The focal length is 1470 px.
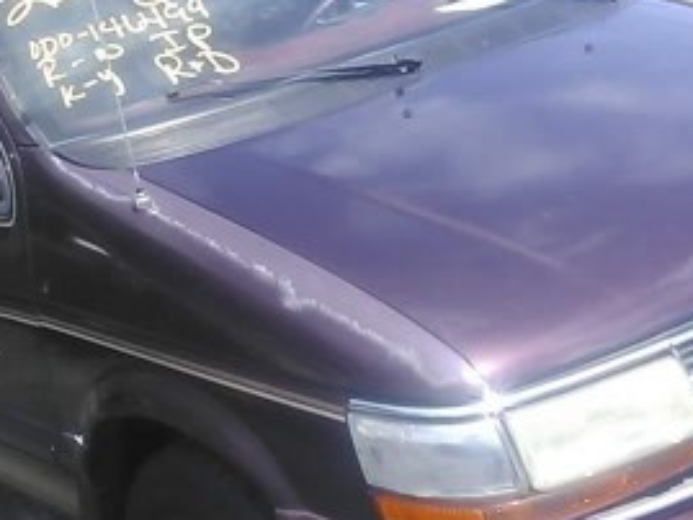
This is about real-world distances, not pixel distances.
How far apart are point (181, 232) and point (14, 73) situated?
79 centimetres

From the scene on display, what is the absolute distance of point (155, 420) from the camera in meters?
3.05

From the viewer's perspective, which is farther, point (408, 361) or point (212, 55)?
point (212, 55)

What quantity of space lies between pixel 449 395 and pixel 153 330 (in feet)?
2.48

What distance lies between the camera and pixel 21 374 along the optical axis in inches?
138

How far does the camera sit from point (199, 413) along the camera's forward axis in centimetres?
291

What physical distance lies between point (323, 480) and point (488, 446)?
35cm

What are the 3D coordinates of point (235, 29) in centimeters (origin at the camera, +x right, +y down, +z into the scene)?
(-28, -57, 368)

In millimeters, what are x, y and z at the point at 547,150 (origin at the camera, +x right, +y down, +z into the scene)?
(422, -230, 3104)

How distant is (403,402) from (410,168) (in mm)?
673

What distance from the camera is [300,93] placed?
3.46 meters

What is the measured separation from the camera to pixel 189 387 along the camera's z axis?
295cm

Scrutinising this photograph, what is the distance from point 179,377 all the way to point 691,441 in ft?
3.34

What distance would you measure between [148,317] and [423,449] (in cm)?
75

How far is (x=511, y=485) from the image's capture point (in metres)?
2.53

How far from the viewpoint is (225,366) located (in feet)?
9.33

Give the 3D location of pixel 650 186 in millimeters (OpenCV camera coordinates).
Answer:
(607, -146, 2949)

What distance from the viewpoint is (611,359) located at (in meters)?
2.60

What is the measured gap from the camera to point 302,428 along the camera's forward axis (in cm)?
271
